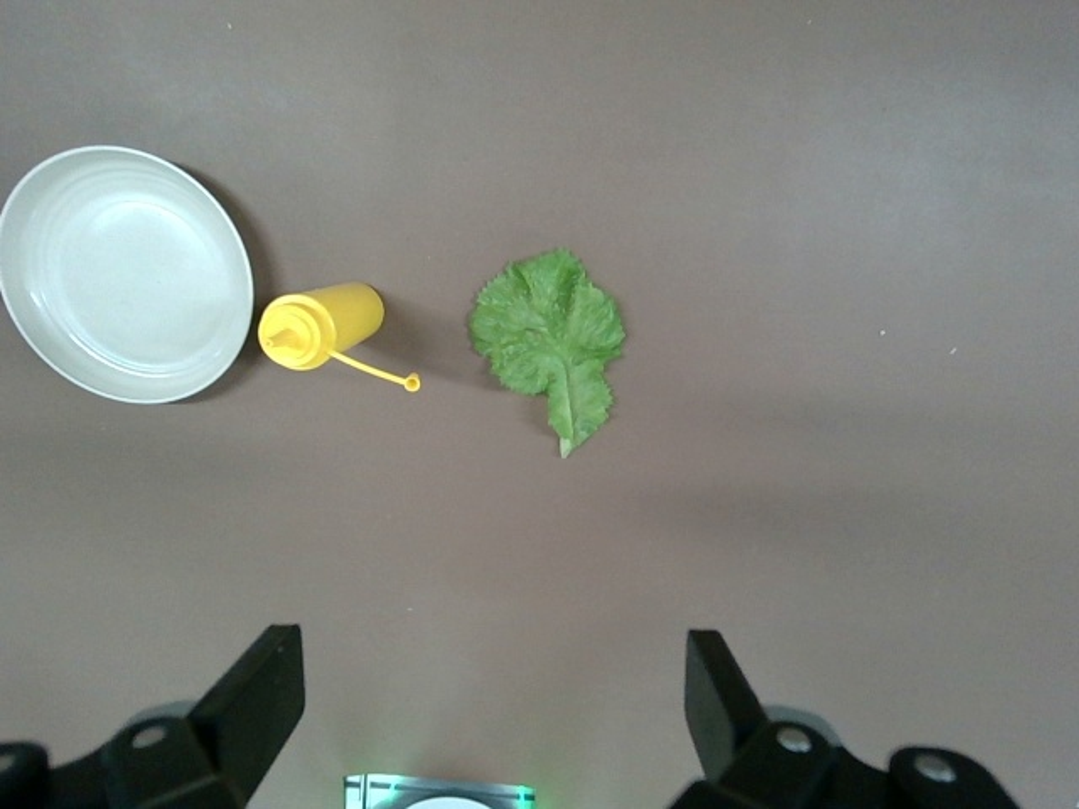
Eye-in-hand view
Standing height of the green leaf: 2.4 centimeters
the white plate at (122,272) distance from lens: 52.5 centimeters
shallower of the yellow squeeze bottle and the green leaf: the yellow squeeze bottle
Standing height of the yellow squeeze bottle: 14.9 centimeters
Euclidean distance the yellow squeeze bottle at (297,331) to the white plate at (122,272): 24.0 centimeters
